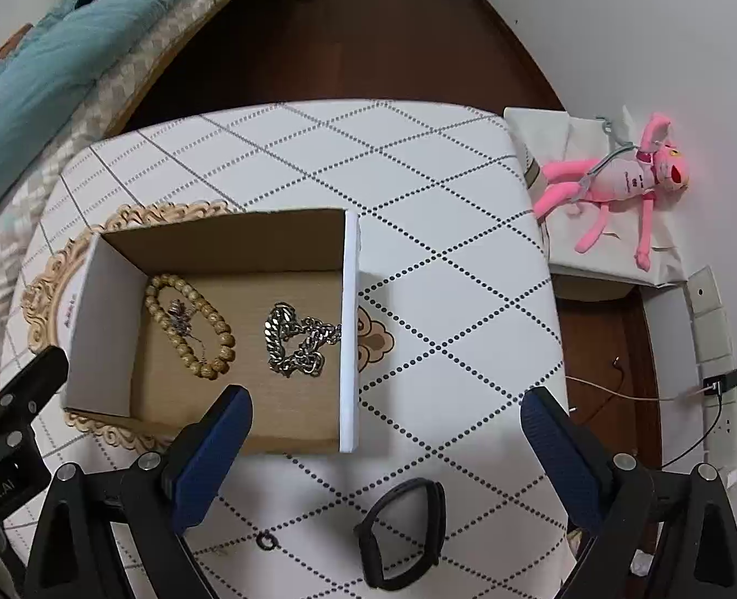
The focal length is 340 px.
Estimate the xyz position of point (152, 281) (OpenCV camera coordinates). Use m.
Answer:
(-0.169, -0.014, 0.227)

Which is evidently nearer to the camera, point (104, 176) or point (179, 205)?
point (179, 205)

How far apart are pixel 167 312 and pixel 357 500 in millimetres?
189

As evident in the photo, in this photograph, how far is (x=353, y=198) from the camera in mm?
260

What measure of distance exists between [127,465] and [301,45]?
1.480 meters

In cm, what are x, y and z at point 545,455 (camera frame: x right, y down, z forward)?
(5.3, 4.7, 8.4)

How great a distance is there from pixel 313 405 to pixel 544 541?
0.188 meters

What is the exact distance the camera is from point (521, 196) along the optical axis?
26.0 cm

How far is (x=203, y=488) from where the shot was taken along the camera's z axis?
70 mm

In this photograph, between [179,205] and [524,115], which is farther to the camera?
[524,115]

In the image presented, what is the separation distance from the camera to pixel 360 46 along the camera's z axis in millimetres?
1076

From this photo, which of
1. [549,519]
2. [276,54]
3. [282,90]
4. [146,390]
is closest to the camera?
[549,519]

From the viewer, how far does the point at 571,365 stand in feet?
2.096

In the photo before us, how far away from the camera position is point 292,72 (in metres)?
1.011

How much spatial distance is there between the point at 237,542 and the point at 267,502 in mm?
43

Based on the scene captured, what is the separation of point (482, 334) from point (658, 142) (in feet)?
2.085

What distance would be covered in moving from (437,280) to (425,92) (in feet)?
3.292

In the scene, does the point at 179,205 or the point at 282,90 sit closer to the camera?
the point at 179,205

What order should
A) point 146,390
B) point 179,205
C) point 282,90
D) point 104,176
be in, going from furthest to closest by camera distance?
point 282,90, point 104,176, point 179,205, point 146,390

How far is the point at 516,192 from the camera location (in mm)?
261

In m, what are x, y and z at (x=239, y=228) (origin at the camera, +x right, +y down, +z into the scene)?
(-0.074, -0.040, 0.182)

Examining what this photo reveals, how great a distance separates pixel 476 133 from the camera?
0.288 metres

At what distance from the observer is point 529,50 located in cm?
96.7
